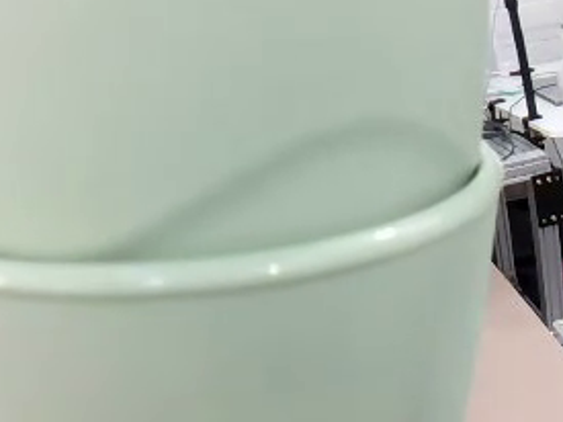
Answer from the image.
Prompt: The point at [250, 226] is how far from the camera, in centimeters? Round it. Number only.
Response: 7

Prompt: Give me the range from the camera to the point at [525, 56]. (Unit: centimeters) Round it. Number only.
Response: 239

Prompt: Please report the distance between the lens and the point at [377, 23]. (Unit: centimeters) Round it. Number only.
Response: 6

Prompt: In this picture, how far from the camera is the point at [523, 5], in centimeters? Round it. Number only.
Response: 311

